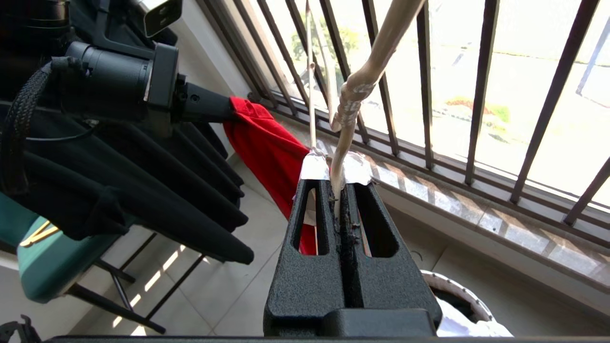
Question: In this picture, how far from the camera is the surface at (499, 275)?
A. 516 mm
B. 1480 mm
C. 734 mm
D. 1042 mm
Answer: D

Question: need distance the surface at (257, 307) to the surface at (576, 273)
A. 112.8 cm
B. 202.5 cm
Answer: A

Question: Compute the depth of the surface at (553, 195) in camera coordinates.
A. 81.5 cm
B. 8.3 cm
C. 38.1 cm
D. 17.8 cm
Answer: A

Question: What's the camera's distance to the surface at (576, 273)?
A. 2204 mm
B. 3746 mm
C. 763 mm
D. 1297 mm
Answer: C

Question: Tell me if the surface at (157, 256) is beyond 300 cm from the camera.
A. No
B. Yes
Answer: A

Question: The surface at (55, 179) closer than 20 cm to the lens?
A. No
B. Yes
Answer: A

